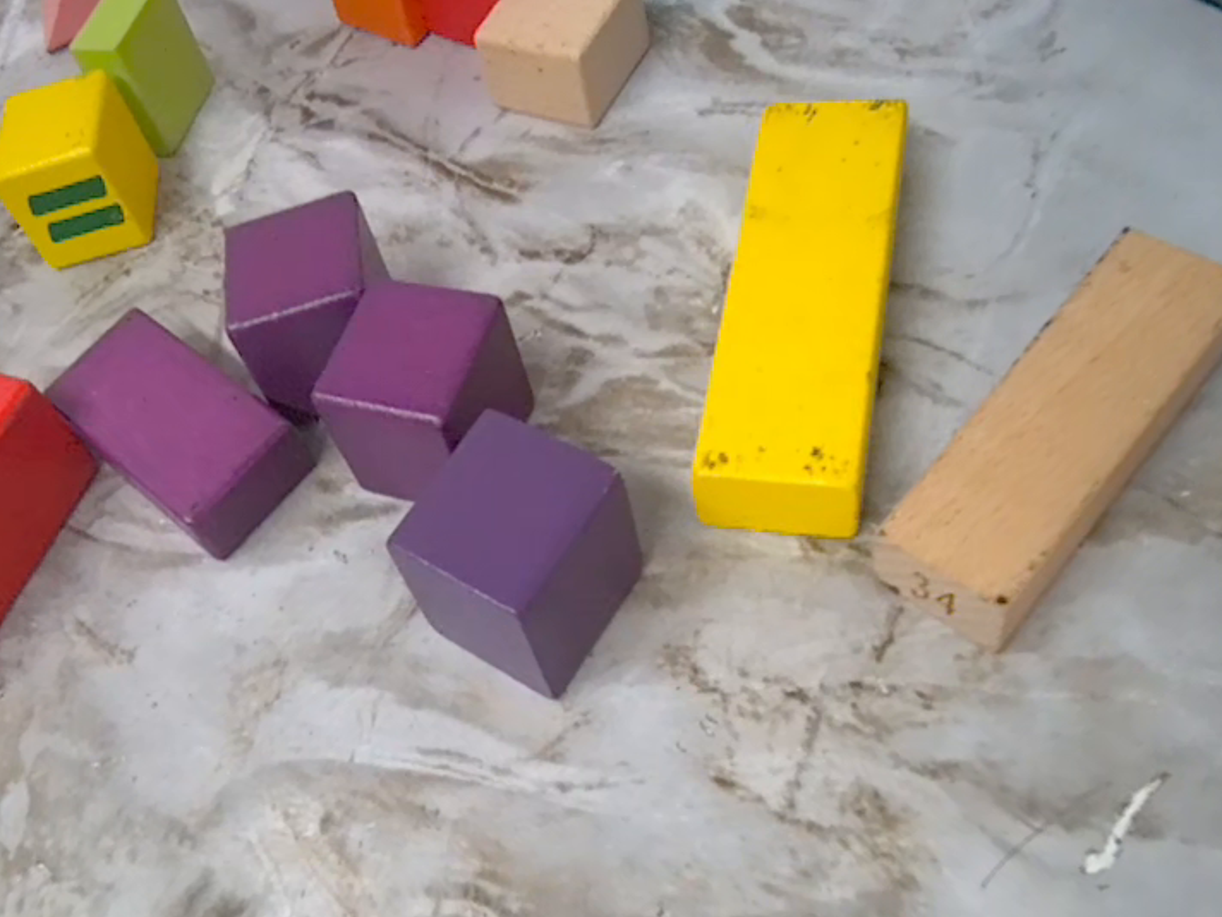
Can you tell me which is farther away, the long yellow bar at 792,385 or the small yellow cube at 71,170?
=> small yellow cube
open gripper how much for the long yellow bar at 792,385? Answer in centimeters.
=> 2.9
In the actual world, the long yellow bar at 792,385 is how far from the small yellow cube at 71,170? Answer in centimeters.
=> 17.9
